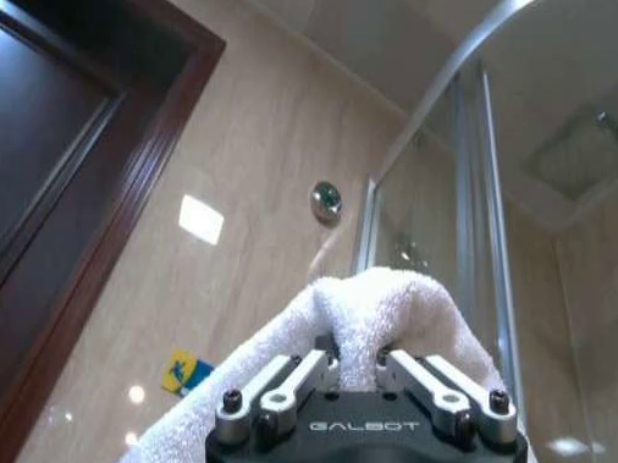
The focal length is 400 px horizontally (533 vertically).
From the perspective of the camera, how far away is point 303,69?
133.0 centimetres

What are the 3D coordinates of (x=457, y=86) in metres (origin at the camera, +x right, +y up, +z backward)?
(0.353, 0.259, -0.913)

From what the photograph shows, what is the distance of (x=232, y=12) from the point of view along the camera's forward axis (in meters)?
1.294

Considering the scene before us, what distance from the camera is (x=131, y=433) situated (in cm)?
75.5

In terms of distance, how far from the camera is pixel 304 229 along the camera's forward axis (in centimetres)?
107.3

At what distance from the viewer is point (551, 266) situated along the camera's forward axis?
1361 mm

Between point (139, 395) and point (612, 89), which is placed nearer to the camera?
point (139, 395)

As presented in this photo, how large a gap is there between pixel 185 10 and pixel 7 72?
471mm

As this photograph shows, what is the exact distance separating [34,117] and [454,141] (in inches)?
39.50

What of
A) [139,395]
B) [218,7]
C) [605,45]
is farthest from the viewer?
[218,7]

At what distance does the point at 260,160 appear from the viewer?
1.104 m

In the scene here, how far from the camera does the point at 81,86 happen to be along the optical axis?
3.585ft

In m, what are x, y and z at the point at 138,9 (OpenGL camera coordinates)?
(-0.475, 0.467, -1.118)

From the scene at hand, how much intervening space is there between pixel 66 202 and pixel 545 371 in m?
1.357

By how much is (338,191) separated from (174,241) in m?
0.489

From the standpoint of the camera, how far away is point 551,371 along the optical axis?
3.883 feet

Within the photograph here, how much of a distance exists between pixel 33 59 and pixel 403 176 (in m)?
1.016

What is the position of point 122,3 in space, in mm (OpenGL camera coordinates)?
(-516, 477, -1112)

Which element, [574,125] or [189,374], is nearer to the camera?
[189,374]

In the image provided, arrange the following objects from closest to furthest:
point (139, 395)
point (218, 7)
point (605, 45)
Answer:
point (139, 395) < point (605, 45) < point (218, 7)

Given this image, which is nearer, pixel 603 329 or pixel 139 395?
pixel 139 395

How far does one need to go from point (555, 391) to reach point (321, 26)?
1.141 metres

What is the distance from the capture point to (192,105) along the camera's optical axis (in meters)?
1.072
